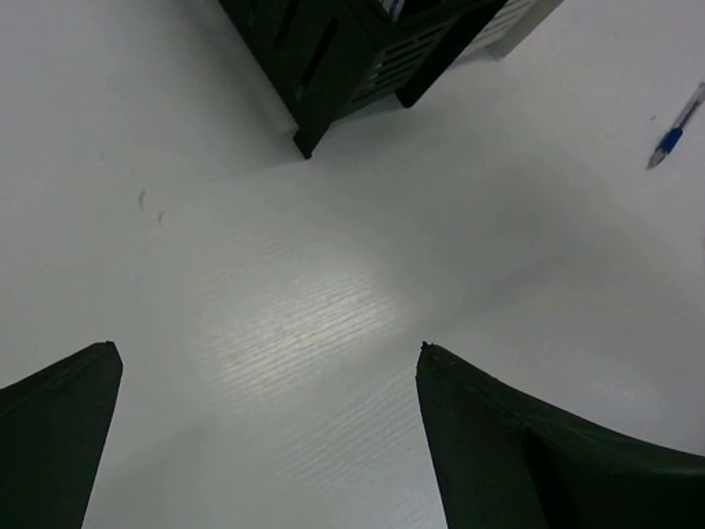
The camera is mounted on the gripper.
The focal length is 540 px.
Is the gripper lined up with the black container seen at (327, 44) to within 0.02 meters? Nope.
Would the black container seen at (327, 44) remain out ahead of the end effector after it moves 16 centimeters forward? Yep.
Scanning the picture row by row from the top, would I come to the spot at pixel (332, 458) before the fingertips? Nope.
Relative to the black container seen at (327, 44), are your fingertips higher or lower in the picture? Lower.
